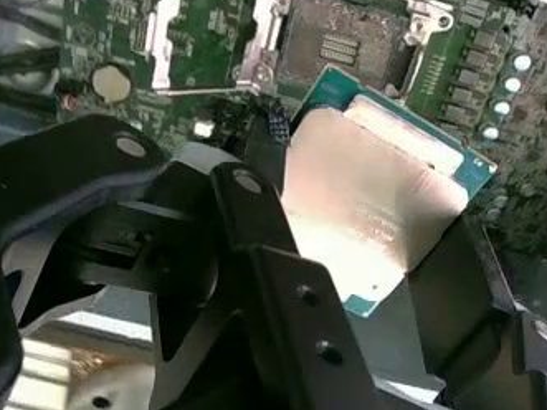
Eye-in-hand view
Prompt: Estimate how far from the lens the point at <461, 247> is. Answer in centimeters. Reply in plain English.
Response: Relative to the camera, the point at <461, 247> sits at a depth of 14.8 centimeters.

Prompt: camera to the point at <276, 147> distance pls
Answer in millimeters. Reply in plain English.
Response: From the lens, the point at <276, 147> is about 137 millimeters away.

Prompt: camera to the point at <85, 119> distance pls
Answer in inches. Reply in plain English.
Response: The camera is separated from the point at <85, 119> by 4.4 inches.

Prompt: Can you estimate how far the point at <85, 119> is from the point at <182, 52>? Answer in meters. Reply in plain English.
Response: Between the point at <182, 52> and the point at <85, 119>, the distance is 0.252 meters.

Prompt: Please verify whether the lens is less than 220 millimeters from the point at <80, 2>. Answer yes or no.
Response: no

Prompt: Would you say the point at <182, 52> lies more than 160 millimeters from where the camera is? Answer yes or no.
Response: yes

